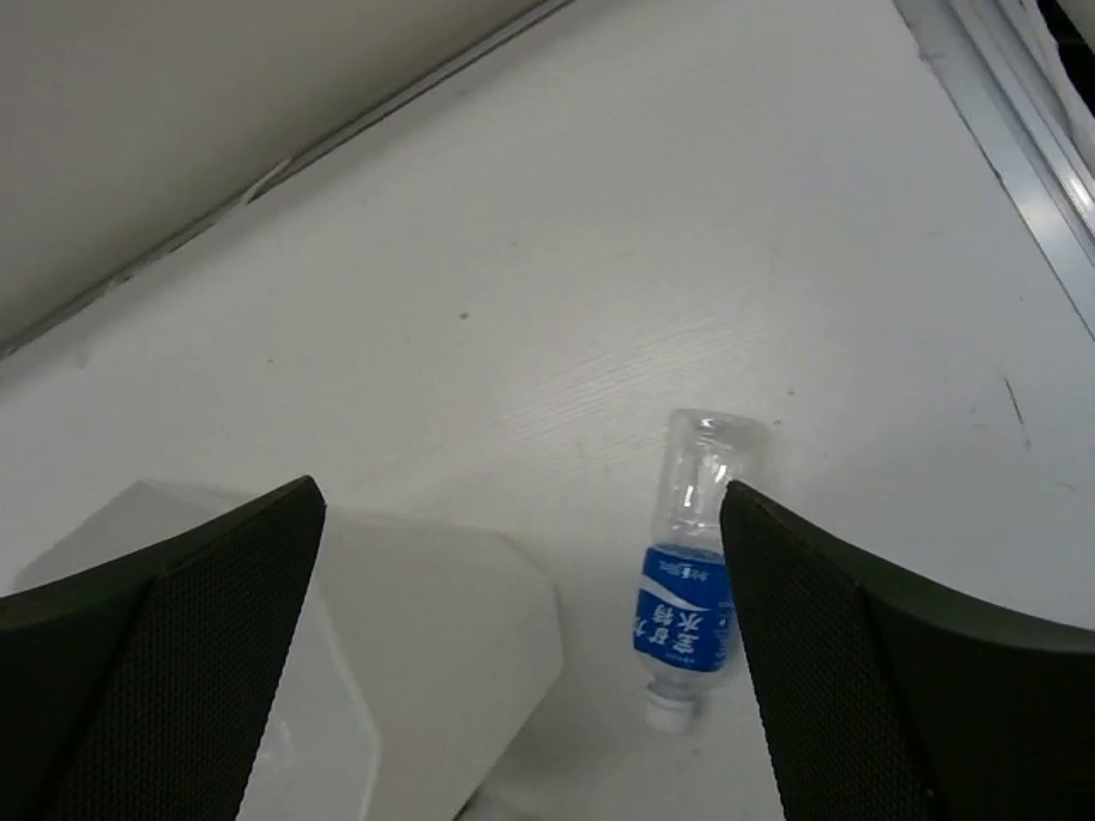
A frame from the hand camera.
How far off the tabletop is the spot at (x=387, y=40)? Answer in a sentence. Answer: Measured up from the tabletop, the spot at (x=387, y=40) is at 0.049m.
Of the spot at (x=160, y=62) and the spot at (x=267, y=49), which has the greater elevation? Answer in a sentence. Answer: The one that's higher is the spot at (x=160, y=62).
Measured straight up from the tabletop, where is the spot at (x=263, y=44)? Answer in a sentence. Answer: Relative to the tabletop, the height of the spot at (x=263, y=44) is 0.110m.
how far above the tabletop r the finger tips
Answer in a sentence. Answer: To bring its tips level with the tabletop, the hand must descend 0.351m.
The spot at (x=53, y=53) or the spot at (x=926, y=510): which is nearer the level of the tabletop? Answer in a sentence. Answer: Of the spot at (x=53, y=53) and the spot at (x=926, y=510), the spot at (x=926, y=510) is lower.
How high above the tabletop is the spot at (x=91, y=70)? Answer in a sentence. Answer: The spot at (x=91, y=70) is 0.171m above the tabletop.
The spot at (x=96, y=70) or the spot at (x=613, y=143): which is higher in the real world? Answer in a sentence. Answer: The one that's higher is the spot at (x=96, y=70).
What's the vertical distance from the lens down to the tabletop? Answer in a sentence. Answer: The lens's height over the tabletop is 0.490m.
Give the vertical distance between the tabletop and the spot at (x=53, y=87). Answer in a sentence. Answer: Relative to the tabletop, the height of the spot at (x=53, y=87) is 0.177m.
